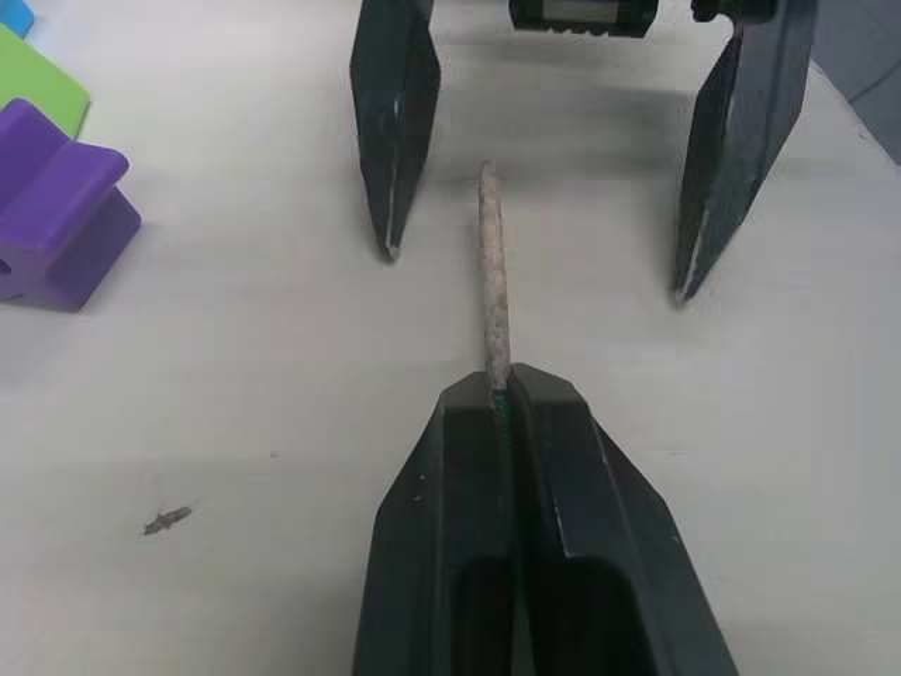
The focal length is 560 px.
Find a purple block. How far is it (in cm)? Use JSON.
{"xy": [66, 218], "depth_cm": 10.6}
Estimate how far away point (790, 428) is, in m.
0.097
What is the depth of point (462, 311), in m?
0.113
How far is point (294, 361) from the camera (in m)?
0.107
